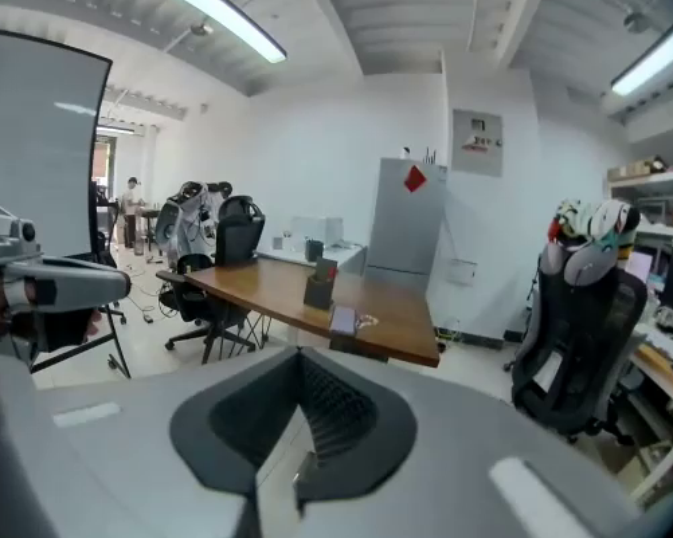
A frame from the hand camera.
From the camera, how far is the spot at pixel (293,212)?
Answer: 232.5 centimetres.
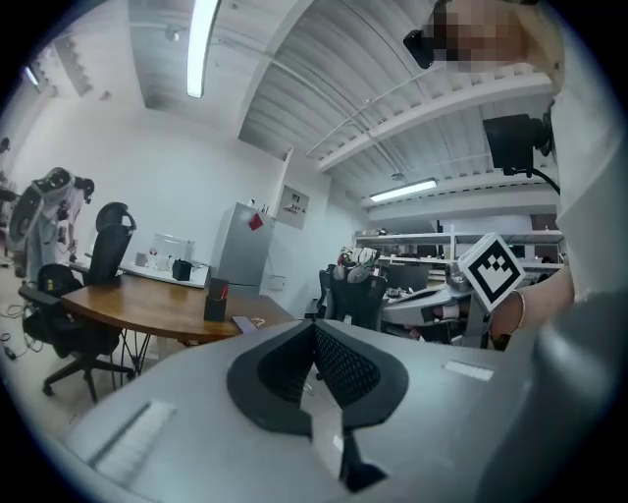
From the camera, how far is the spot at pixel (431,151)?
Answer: 166.4 centimetres.
